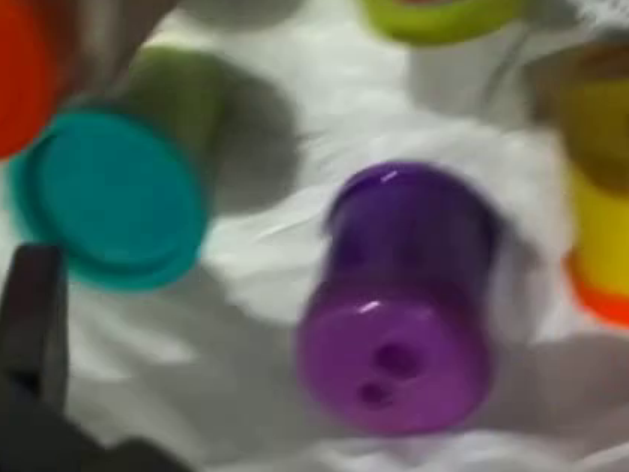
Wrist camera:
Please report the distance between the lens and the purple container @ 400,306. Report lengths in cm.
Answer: 25.8 centimeters
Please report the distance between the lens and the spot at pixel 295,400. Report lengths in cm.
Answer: 30.5 centimeters
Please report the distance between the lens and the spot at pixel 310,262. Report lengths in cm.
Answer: 32.2 centimeters
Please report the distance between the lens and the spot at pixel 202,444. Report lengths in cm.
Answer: 28.1 centimeters
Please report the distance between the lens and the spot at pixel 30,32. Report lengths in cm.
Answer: 17.7 centimeters
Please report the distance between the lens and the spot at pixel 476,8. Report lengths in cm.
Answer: 23.3 centimeters
